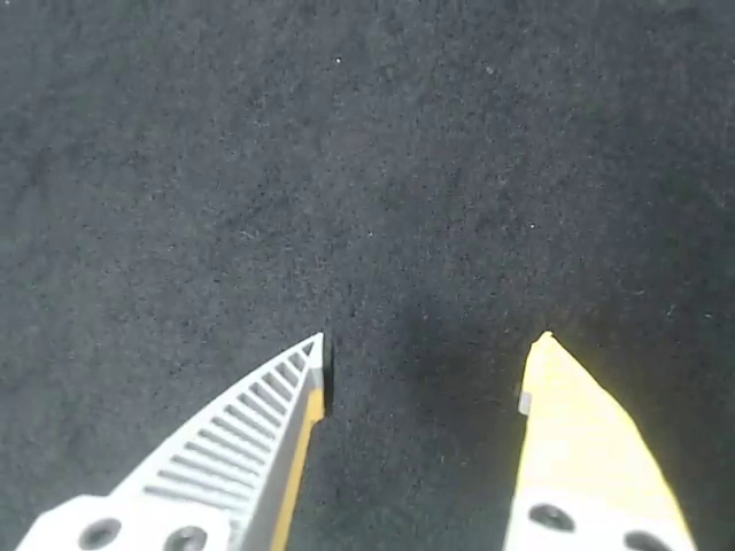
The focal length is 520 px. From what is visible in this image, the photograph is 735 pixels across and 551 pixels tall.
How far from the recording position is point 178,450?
0.089 meters

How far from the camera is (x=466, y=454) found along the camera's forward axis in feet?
0.504

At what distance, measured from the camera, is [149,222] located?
161 mm

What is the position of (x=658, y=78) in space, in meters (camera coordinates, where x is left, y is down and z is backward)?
(-0.088, -0.055, -0.151)

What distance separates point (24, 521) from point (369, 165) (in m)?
0.153

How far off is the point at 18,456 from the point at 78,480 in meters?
0.021

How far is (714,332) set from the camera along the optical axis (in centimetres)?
15.0

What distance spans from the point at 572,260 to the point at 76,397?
15.5 cm

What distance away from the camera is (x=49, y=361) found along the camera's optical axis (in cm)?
16.3

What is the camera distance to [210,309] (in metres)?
0.159

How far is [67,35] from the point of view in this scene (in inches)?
6.43

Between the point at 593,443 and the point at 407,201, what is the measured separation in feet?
0.289

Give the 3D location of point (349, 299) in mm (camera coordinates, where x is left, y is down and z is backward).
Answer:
(2, 9, -156)

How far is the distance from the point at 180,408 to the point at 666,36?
7.11 inches

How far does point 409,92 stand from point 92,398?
0.134 m

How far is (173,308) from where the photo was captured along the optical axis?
0.525 feet

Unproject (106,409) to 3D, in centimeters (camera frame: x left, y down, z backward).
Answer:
(7.6, 4.3, -16.1)

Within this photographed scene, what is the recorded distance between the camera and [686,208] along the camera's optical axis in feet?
0.494
